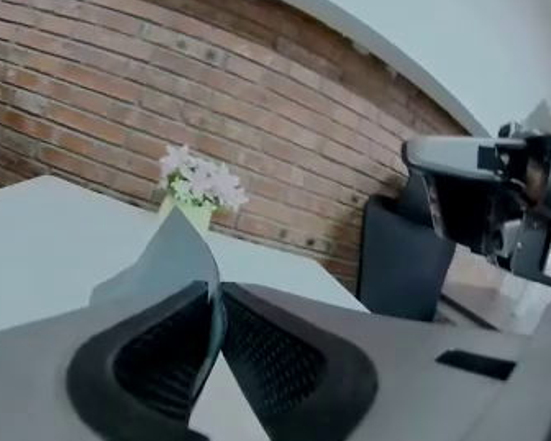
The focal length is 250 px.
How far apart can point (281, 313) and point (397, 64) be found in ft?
2.954

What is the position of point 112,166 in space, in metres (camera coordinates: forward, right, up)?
(0.548, -0.426, 0.130)

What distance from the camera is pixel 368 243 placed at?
2.612 ft

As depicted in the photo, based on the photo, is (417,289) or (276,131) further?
(417,289)

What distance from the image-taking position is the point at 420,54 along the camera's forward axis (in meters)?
0.653

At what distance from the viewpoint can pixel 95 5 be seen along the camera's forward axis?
0.378 metres

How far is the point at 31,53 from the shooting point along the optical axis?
35.0 cm

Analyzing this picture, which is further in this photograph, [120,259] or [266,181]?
[266,181]

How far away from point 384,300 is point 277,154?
0.590m

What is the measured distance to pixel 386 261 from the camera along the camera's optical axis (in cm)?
82.7

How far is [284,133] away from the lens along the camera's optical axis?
2.303 ft

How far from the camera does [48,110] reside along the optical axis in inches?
16.84

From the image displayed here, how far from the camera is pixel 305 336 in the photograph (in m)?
0.076

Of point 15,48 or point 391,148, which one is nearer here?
point 15,48

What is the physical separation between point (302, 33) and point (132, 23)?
50.4cm

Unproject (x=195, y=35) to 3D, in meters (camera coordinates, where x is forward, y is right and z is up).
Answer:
(0.516, -0.193, 0.492)

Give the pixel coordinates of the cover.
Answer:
(174, 261)

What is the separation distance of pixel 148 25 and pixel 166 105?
0.767ft
